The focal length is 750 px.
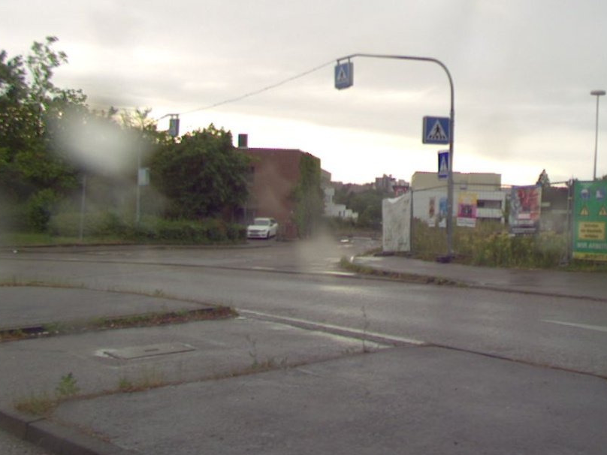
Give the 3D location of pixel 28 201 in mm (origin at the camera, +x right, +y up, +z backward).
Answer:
(-15240, 1455, -44361)

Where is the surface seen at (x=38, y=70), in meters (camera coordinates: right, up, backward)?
(-14.47, 8.52, -43.43)

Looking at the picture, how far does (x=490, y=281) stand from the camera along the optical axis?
14.3 m

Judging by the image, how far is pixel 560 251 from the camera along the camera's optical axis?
16.5m

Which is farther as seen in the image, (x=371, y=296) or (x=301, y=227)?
(x=301, y=227)

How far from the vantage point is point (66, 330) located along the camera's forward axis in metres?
9.71

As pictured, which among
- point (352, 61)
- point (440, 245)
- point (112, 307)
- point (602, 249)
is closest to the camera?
point (112, 307)

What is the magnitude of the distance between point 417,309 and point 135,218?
29708 mm

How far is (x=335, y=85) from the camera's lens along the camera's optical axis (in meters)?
24.6

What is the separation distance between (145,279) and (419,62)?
9722 millimetres

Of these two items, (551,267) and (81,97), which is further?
(81,97)

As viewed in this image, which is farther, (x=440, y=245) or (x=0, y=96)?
(x=0, y=96)

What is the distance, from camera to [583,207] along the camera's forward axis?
15961 mm

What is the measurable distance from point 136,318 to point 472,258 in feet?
33.8

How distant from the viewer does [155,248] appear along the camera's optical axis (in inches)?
1494

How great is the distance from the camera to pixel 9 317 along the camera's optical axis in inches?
427

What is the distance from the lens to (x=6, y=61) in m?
43.9

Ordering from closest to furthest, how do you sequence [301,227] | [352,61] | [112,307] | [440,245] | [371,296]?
1. [112,307]
2. [371,296]
3. [440,245]
4. [352,61]
5. [301,227]

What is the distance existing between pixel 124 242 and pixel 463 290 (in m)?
26.6

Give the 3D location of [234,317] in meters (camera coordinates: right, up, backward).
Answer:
(-0.93, -1.23, -10.86)

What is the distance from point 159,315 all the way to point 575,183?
10023 mm

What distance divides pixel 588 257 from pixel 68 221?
28331 mm

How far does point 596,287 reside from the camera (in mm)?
13342
